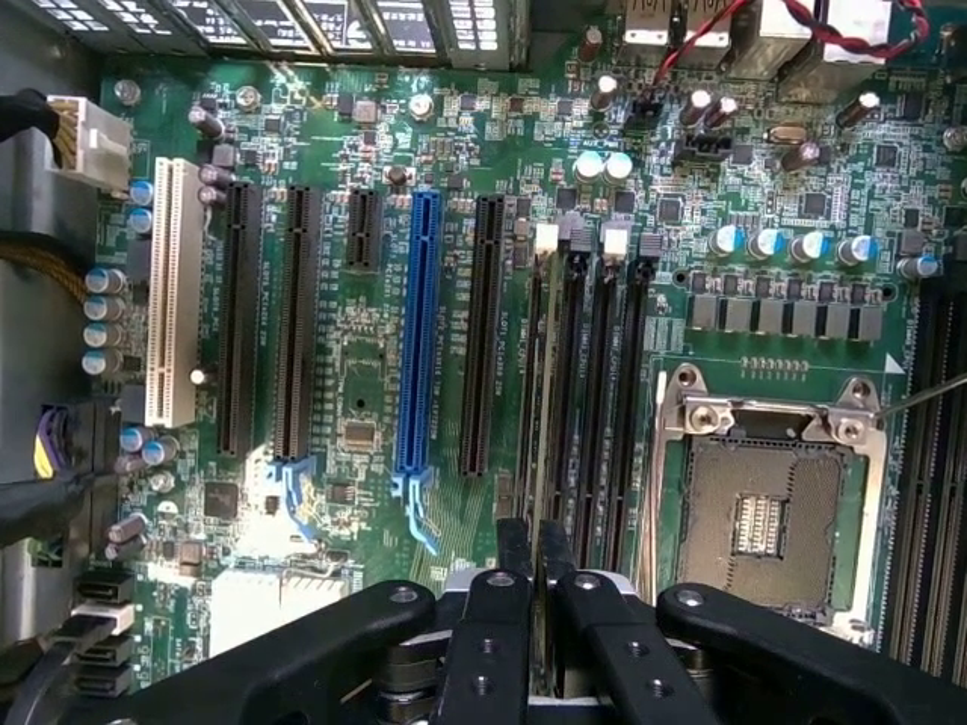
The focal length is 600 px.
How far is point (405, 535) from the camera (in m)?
0.201
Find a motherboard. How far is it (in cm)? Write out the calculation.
Position in the image: (434, 305)
Edge pixels: (87, 368), (916, 322)
Size in the image = sqrt((916 - 87)**2 + (368 - 322)**2) = 830 px
Physical size ~ 27.0 cm
Distance = focal length * physical size / size in the image = 600 * 27.0 / 830 = 19.5 cm
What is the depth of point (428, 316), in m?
0.191
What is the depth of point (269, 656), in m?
0.084
